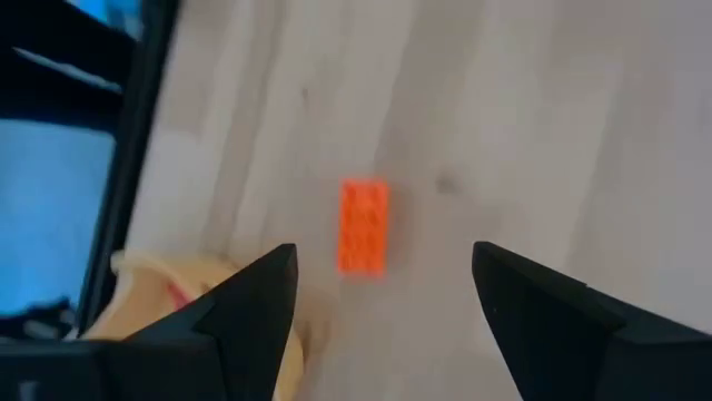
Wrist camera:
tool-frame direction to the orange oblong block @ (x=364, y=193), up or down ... down
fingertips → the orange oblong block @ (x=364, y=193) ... 136 mm
